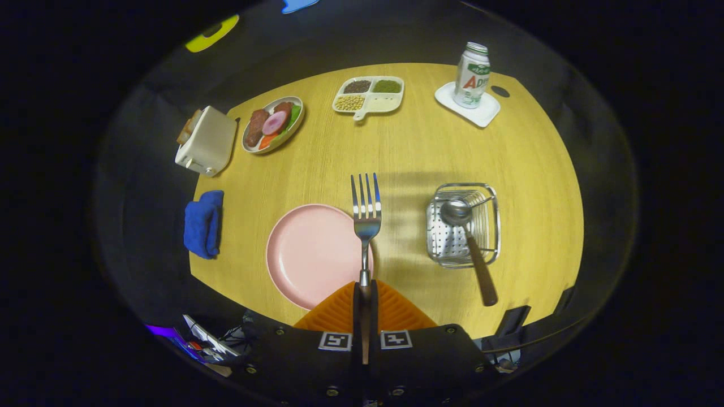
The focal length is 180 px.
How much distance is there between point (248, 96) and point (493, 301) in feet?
3.15

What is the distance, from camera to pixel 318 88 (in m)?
0.43

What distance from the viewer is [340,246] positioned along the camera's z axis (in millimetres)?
291

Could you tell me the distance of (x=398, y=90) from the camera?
13.49 inches

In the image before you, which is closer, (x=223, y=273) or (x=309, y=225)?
(x=309, y=225)

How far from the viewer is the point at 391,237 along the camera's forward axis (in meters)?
0.28

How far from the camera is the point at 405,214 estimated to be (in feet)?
0.94

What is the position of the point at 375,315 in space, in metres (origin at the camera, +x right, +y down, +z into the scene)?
(0.005, 0.074, 0.090)

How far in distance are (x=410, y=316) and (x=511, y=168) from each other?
0.34 meters

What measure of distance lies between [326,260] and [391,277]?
4.45 inches

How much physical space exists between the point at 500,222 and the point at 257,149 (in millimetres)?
562

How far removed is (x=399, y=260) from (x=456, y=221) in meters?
0.11

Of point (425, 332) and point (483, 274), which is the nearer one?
point (425, 332)

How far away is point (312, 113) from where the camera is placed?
395 millimetres

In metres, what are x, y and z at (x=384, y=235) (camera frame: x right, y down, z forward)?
(0.028, 0.053, 0.287)

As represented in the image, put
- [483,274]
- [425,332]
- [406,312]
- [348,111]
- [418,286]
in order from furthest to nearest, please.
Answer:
[348,111] → [418,286] → [483,274] → [406,312] → [425,332]

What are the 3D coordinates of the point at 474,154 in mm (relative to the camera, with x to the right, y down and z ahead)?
(198, -109, 281)

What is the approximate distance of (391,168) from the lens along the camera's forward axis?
0.31 metres

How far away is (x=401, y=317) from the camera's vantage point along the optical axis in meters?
0.09

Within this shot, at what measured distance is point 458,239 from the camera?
0.25 m

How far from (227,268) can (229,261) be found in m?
0.03

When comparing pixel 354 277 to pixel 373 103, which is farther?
pixel 373 103

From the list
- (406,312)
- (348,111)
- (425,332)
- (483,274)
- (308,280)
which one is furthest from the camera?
(348,111)
